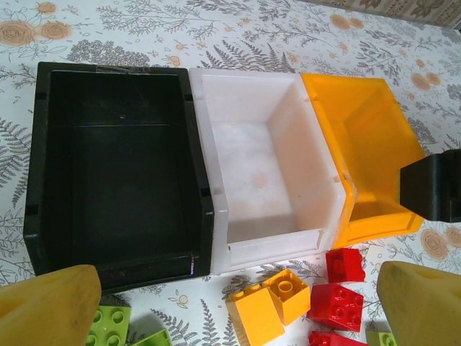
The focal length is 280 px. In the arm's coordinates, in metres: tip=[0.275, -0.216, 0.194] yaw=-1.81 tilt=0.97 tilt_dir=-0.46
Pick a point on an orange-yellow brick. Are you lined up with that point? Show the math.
Orange-yellow brick: at (290, 293)
Spot straight below the gripper: (176, 304)
Error right in the picture: about 0.099 m
Error up in the picture: about 0.009 m
Picture right, in the arm's axes = (cos(yaw), sin(yaw)) = (cos(-1.81), sin(-1.81)) = (-0.237, -0.972)
Picture up, in the arm's axes = (-sin(yaw), cos(yaw)) = (0.972, -0.237)
Move = error right * picture right + error up * picture up = 0.099 * (-0.237, -0.972) + 0.009 * (0.972, -0.237) = (-0.015, -0.098) m
New position = tip + move = (0.275, -0.216) + (-0.015, -0.098) = (0.260, -0.314) m
Distance to move = sqrt((-0.015)^2 + (-0.098)^2) = 0.099 m
Lined up (within 0.02 m)? 0.099 >= 0.02, so no
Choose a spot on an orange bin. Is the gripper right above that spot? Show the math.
Orange bin: at (372, 140)
Spot straight below the gripper: (176, 304)
Error right in the picture: about 0.230 m
Error up in the picture: about 0.192 m
Picture right, in the arm's axes = (cos(yaw), sin(yaw)) = (cos(-1.81), sin(-1.81)) = (-0.237, -0.972)
Picture up, in the arm's axes = (-sin(yaw), cos(yaw)) = (0.972, -0.237)
Move = error right * picture right + error up * picture up = 0.230 * (-0.237, -0.972) + 0.192 * (0.972, -0.237) = (0.132, -0.269) m
New position = tip + move = (0.275, -0.216) + (0.132, -0.269) = (0.407, -0.485) m
Distance to move = sqrt(0.132^2 + (-0.269)^2) = 0.300 m
Lined up (within 0.02 m)? 0.300 >= 0.02, so no
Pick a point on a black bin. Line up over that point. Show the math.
Black bin: at (119, 203)
Spot straight below the gripper: (176, 304)
Error right in the picture: about -0.062 m
Error up in the picture: about 0.086 m
Picture right, in the arm's axes = (cos(yaw), sin(yaw)) = (cos(-1.81), sin(-1.81)) = (-0.237, -0.972)
Picture up, in the arm's axes = (-sin(yaw), cos(yaw)) = (0.972, -0.237)
Move = error right * picture right + error up * picture up = -0.062 * (-0.237, -0.972) + 0.086 * (0.972, -0.237) = (0.098, 0.040) m
New position = tip + move = (0.275, -0.216) + (0.098, 0.040) = (0.373, -0.176) m
Distance to move = sqrt(0.098^2 + 0.040^2) = 0.106 m
Lined up before moving (within 0.02 m)? 0.106 >= 0.02, so no
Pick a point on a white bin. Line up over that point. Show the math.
White bin: at (279, 194)
Spot straight below the gripper: (176, 304)
Error right in the picture: about 0.104 m
Error up in the picture: about 0.113 m
Picture right, in the arm's axes = (cos(yaw), sin(yaw)) = (cos(-1.81), sin(-1.81)) = (-0.237, -0.972)
Picture up, in the arm's axes = (-sin(yaw), cos(yaw)) = (0.972, -0.237)
Move = error right * picture right + error up * picture up = 0.104 * (-0.237, -0.972) + 0.113 * (0.972, -0.237) = (0.085, -0.128) m
New position = tip + move = (0.275, -0.216) + (0.085, -0.128) = (0.360, -0.344) m
Distance to move = sqrt(0.085^2 + (-0.128)^2) = 0.154 m
Lined up before moving (within 0.02 m)? 0.154 >= 0.02, so no
